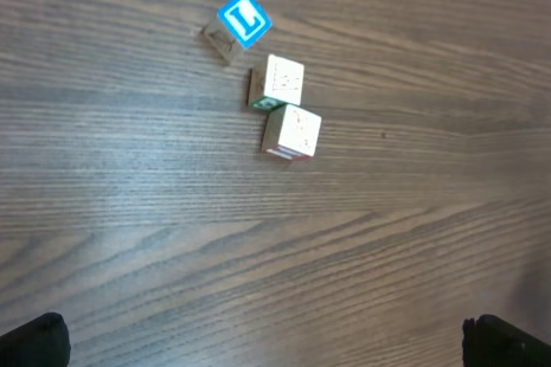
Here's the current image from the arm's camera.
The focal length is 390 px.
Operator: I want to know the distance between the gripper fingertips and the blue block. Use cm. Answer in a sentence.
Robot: The distance separating the blue block from the fingertips is 22.4 centimeters.
